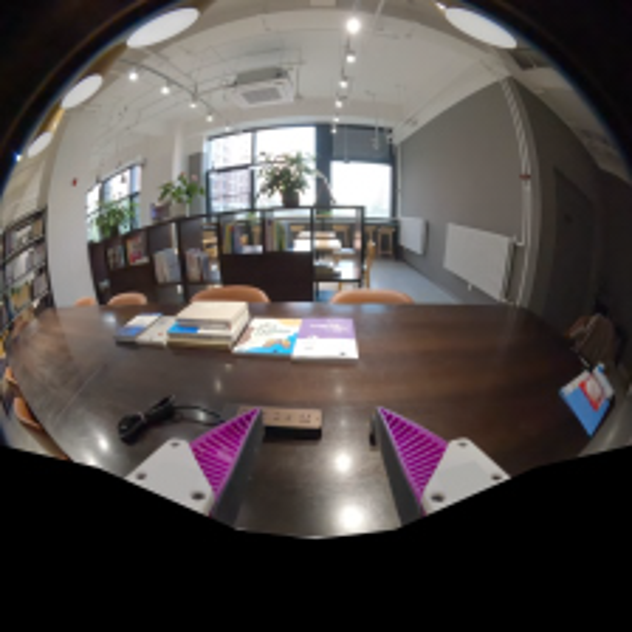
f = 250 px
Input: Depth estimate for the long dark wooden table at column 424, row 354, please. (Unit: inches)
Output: 29.4 inches
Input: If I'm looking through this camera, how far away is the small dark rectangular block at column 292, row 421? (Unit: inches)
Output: 18.5 inches
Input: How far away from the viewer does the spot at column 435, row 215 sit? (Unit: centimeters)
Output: 384.8 centimeters
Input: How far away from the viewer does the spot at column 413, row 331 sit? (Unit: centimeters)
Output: 88.5 centimeters
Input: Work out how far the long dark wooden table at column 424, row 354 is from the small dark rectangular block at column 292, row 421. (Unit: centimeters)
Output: 49.7 centimeters
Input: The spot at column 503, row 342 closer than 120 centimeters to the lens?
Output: yes
